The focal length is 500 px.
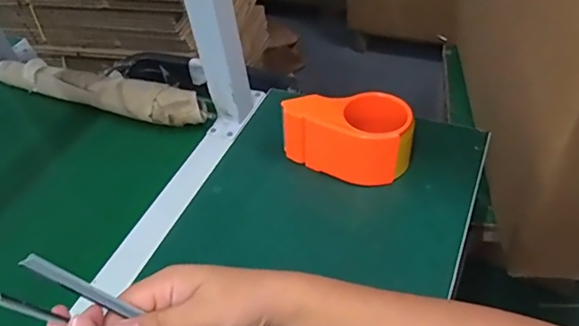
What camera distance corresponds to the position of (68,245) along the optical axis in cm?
63.2

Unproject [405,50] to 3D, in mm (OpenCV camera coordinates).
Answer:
(471, -454, 2028)

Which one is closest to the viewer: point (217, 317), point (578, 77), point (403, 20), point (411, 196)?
point (217, 317)

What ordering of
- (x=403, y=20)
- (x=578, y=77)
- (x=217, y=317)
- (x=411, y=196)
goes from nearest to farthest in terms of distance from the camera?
(x=217, y=317)
(x=578, y=77)
(x=411, y=196)
(x=403, y=20)

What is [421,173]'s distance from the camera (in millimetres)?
581

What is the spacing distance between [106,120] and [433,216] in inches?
17.77

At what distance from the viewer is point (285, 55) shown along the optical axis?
1990 millimetres

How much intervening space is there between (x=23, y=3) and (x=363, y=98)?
108.8 cm

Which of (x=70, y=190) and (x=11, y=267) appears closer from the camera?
(x=11, y=267)

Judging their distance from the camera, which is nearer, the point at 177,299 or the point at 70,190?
the point at 177,299

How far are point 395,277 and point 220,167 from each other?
0.780ft

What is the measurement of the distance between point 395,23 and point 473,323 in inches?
66.59

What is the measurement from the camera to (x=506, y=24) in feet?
2.310

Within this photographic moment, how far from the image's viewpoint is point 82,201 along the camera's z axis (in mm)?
653

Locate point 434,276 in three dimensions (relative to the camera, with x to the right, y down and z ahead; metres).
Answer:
(0.148, 0.116, 0.508)

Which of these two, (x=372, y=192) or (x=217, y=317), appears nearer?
(x=217, y=317)

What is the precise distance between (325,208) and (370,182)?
0.197 feet

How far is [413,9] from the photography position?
1.837 metres

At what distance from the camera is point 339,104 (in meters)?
0.562

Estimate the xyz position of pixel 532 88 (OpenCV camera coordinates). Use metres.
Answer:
(0.297, -0.091, 0.611)

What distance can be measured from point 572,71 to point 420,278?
0.261m

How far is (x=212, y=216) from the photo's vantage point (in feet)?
1.880

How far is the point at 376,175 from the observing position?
1.846 ft
